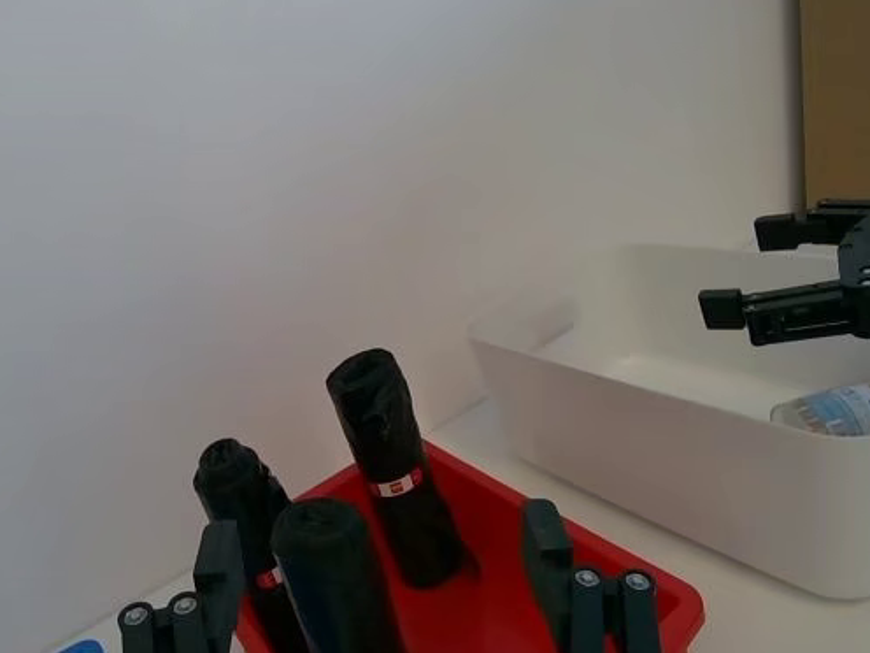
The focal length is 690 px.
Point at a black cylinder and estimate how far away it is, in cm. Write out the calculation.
Pixel: (370, 394)
Edges: (368, 480), (425, 458)
Size in the image = √((425 − 368)² + (480 − 458)²) = 61 px
Actual size ≈ 3.8 cm
Distance = focal length × actual size ÷ size in the image = 690 × 3.8 ÷ 61 = 43.0 cm
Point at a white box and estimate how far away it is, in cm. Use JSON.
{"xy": [642, 404], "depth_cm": 39.9}
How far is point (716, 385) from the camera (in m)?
0.56
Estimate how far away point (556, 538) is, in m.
0.17
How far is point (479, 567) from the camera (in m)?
0.45
